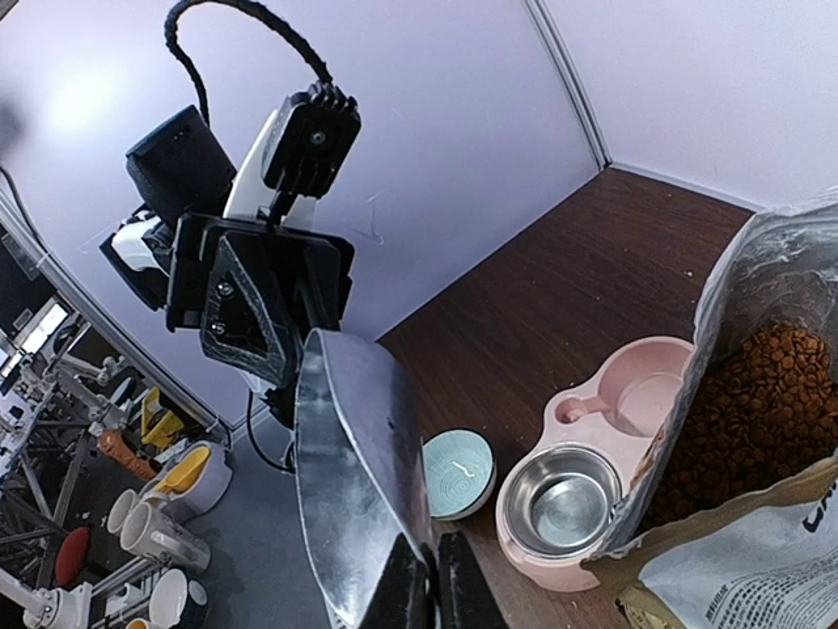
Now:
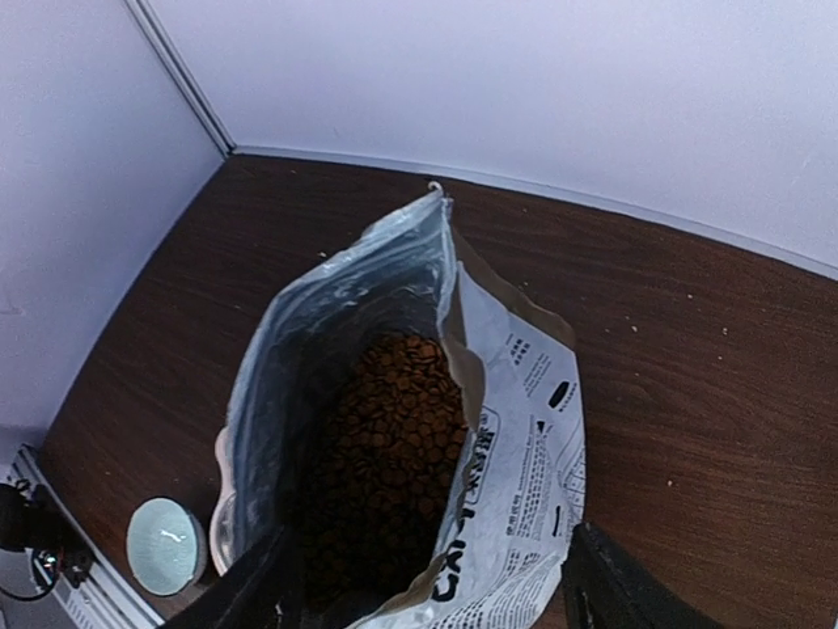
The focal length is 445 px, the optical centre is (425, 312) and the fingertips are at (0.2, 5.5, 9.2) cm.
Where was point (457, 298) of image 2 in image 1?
out of view
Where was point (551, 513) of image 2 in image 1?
out of view
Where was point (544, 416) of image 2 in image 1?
out of view
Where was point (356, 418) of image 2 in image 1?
[739, 382]
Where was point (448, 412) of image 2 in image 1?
[820, 397]
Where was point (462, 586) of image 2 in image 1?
[823, 525]
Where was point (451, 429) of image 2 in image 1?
[819, 413]
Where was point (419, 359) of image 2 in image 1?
[803, 349]
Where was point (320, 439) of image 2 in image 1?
[699, 394]
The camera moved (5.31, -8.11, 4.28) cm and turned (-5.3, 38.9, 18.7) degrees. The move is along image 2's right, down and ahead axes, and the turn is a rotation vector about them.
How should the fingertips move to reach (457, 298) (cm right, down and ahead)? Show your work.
Same point in image 1: out of view, so can't triangulate
Depth ≈ 16.9 cm
Right of the camera = (x - centre x) × depth / focal length = (457 - 425) × 16.9 / 445 = 1.2 cm
Down from the camera = (y - centre y) × depth / focal length = (298 - 312) × 16.9 / 445 = -0.5 cm
Offset = (right, down, depth) - fingertips = (1.2, -0.5, 16.9) - (0.2, 5.5, 9.2) = (1.0, -6.0, 7.7) cm
Is that point where the fingertips would close? no
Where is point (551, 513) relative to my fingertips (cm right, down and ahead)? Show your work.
Same point in image 1: out of view, so can't triangulate
Depth ≈ 21.7 cm
Right of the camera ≈ 6.8 cm
Down from the camera ≈ 10.8 cm
Offset = (right, down, depth) - fingertips = (6.8, 10.8, 21.7) - (0.2, 5.5, 9.2) = (6.6, 5.3, 12.5) cm
Is that point where the fingertips would close? no
